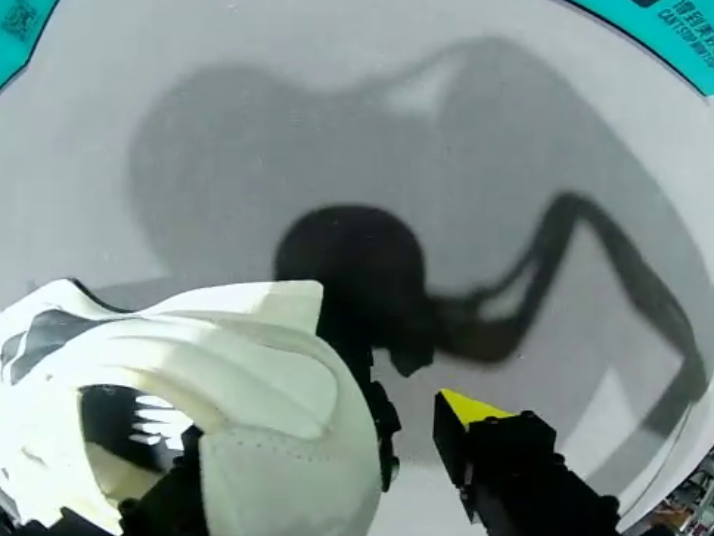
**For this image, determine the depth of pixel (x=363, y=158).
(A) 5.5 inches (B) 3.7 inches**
A

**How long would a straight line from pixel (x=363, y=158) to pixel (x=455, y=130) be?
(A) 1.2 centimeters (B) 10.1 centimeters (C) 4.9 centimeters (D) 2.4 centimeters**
C

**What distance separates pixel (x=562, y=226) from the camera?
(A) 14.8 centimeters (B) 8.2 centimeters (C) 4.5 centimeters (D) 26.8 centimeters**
A

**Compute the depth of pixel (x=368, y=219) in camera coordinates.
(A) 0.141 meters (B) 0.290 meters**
A

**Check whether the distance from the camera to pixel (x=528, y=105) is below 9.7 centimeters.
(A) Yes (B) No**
B

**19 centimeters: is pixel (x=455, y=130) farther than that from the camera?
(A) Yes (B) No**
B

